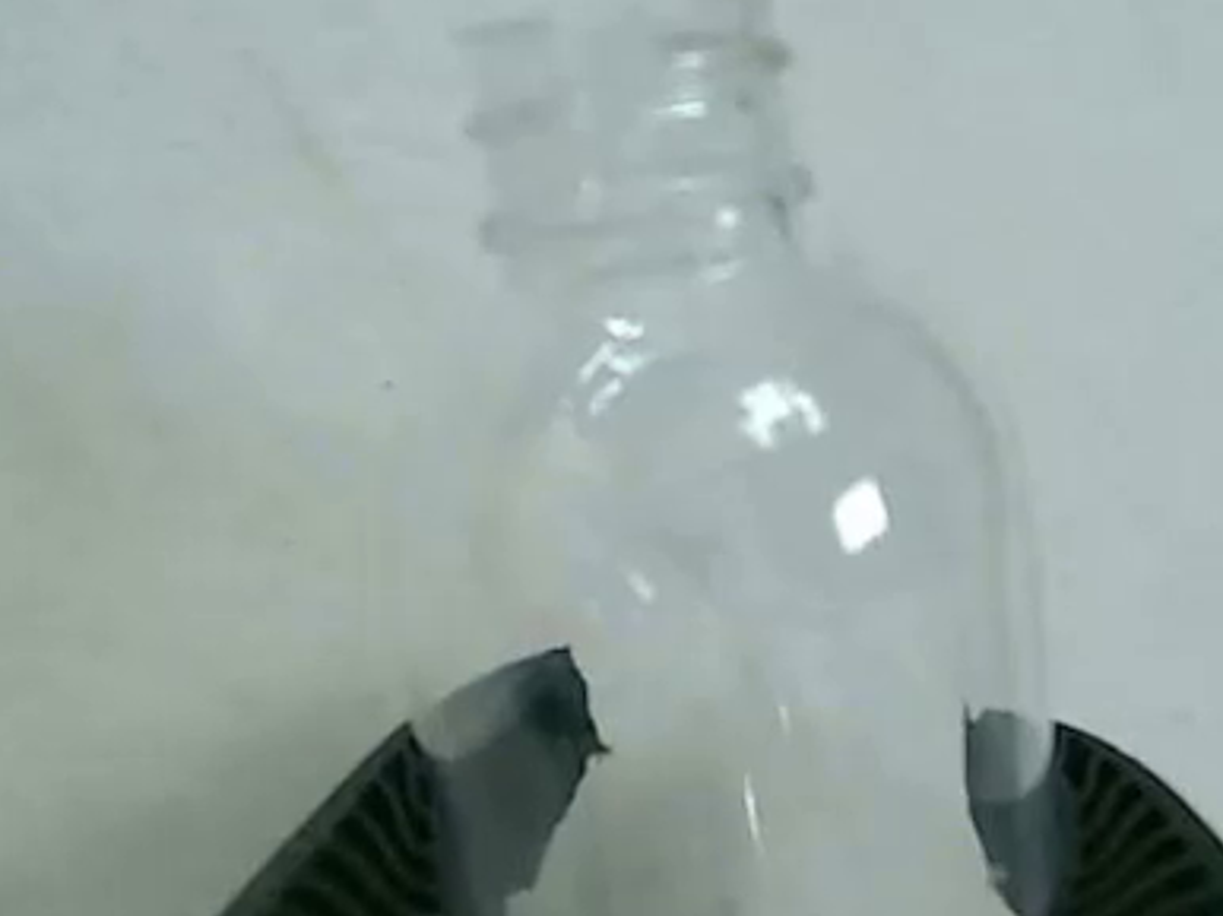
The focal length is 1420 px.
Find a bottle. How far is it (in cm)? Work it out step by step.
Position in the image: (720, 534)
Opposite edges: (511, 629), (1031, 623)
Span in the image = √((1031 − 511)² + (629 − 623)²) = 520 px
Physical span ≈ 5.6 cm
Depth = focal length × physical span / span in the image = 1420 × 5.6 / 520 = 15.3 cm
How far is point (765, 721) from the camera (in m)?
0.142
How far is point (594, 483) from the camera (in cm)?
14.2
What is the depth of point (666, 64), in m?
0.155
